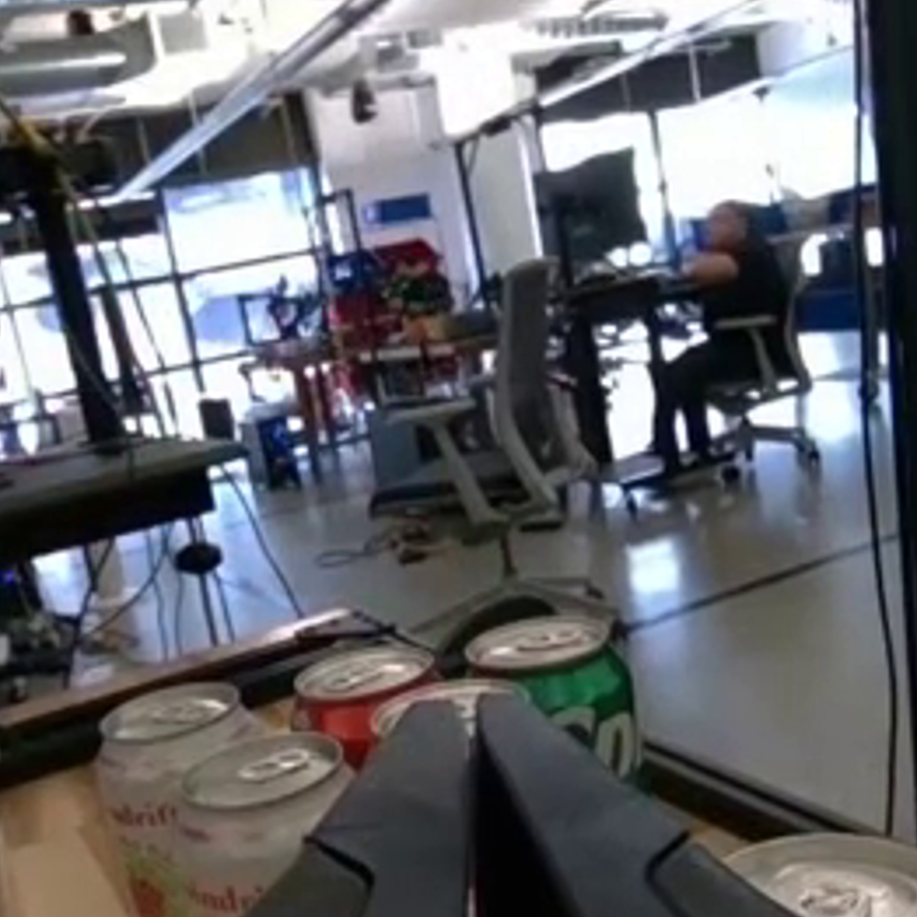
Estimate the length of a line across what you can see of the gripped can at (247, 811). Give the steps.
Actual span ≈ 6.3 cm
Endpoints: (187, 872), (324, 736)
Span in pixels = √((324 − 187)² + (872 − 736)²) = 193 px
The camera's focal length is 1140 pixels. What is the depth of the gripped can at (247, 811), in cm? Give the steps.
Distance from the camera = focal length × actual span / span in pixels = 1140 × 6.3 / 193 = 37.2 cm
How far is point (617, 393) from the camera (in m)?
4.553
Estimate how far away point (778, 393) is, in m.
4.280
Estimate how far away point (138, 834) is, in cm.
42.4
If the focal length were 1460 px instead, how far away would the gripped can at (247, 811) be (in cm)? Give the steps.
Distance from the camera = focal length × actual span / span in pixels = 1460 × 6.3 / 193 = 47.7 cm
